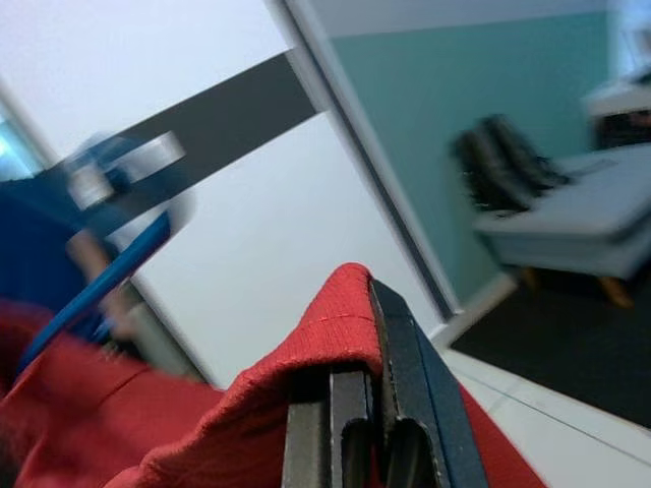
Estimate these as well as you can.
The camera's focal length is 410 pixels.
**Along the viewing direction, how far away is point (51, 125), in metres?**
The camera is 1.062 metres from point (51, 125).

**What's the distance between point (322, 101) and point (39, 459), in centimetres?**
approx 127.7 centimetres

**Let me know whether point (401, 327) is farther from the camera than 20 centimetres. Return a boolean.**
false

